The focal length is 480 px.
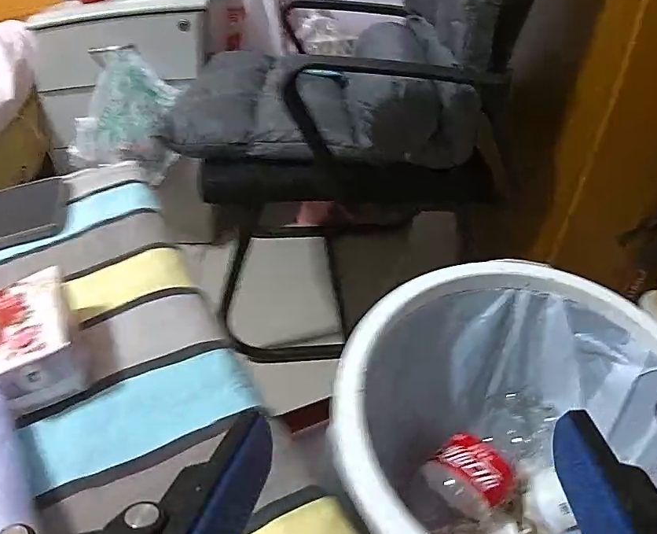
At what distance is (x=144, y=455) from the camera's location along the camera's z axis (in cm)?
20.9

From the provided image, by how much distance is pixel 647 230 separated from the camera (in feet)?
2.209

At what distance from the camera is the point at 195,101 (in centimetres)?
65.7

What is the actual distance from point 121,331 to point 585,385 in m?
0.333

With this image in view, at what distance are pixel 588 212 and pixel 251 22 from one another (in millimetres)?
848

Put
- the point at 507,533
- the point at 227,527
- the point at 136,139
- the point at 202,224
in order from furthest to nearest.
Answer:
the point at 202,224 → the point at 136,139 → the point at 507,533 → the point at 227,527

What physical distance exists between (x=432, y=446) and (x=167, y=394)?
194 millimetres

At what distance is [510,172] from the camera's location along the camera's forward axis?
0.661 metres

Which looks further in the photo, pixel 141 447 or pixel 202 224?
pixel 202 224

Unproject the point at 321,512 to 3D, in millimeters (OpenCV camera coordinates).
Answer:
(-6, 108, 195)

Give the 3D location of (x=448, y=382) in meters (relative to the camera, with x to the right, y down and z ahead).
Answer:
(0.085, 0.083, 0.332)

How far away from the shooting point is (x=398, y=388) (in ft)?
1.004

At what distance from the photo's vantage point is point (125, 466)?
20.4 cm

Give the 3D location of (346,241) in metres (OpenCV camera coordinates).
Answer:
(0.042, -0.060, 1.166)

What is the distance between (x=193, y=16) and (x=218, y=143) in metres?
0.361

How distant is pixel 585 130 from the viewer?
0.603m

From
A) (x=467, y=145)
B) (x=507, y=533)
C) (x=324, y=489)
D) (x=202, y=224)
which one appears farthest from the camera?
(x=202, y=224)

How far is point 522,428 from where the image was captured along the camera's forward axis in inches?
14.06

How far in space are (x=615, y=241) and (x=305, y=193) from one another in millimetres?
506

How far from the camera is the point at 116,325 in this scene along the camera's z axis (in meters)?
0.269

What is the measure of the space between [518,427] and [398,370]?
0.138 metres

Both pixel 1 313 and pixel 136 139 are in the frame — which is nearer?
pixel 1 313
